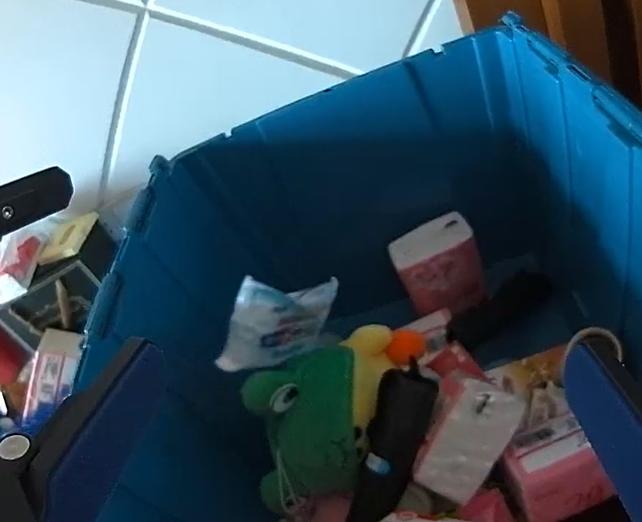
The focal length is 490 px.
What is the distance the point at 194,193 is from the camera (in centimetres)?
49.9

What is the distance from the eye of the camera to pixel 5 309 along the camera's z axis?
2.506 ft

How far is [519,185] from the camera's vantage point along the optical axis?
487 mm

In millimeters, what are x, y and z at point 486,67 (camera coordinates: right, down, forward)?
(157, -182, 417)

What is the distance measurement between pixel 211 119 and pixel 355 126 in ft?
1.33

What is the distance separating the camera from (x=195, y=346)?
16.67 inches

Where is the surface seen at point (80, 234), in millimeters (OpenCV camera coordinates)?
(-408, -34, 751)

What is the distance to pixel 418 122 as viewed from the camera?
0.46 metres

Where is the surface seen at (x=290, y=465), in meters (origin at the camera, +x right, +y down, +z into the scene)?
(-0.025, 0.150, 0.334)

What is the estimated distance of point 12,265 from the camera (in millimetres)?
708

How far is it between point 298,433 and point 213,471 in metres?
0.10

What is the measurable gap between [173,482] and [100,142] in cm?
63.6

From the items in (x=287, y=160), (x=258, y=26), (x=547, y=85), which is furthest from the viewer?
(x=258, y=26)

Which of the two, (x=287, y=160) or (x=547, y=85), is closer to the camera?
(x=547, y=85)

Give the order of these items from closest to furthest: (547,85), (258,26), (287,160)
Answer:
1. (547,85)
2. (287,160)
3. (258,26)

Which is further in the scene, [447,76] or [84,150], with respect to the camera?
[84,150]

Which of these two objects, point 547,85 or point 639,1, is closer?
point 547,85

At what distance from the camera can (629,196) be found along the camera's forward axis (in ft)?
0.83

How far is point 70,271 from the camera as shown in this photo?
0.73m

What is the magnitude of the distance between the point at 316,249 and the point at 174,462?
294mm

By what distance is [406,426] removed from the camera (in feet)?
1.08

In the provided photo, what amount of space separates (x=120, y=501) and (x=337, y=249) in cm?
36.3
